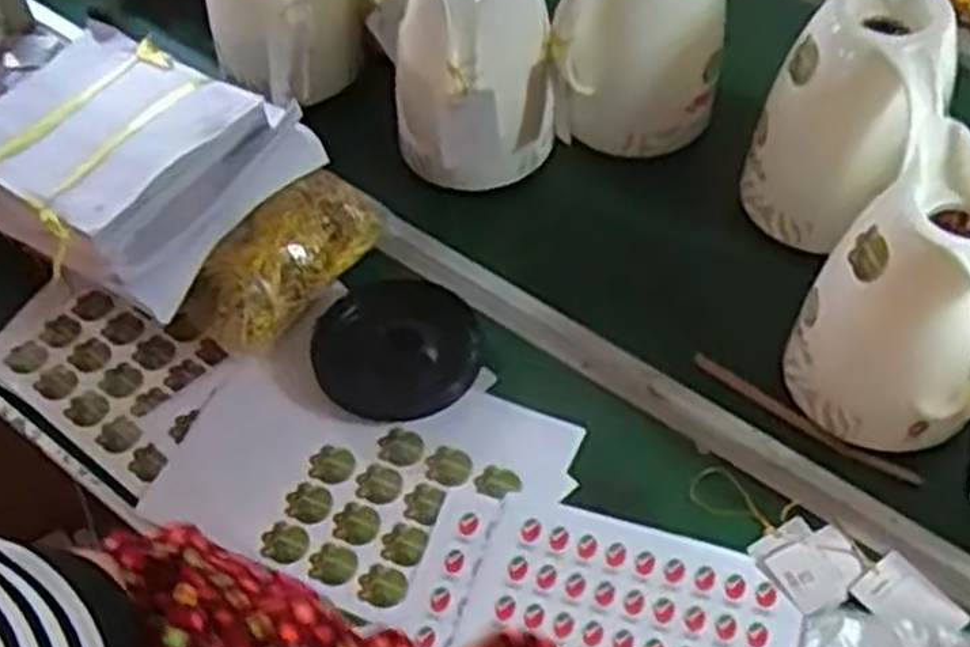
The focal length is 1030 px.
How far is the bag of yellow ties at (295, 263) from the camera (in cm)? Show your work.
Endpoints: (202, 336), (357, 191)
Real size ≈ 18.3 cm
Apparent size = sqrt((357 - 202)^2 + (336 - 191)^2) = 212 px
Distance = focal length * real size / apparent size = 1030 * 18.3 / 212 = 88.9 cm
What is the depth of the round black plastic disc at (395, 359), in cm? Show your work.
Endpoints: (309, 351), (482, 351)
Real size ≈ 14.8 cm
Apparent size = 482 - 309 = 173 px
Distance = focal length * real size / apparent size = 1030 * 14.8 / 173 = 88.1 cm
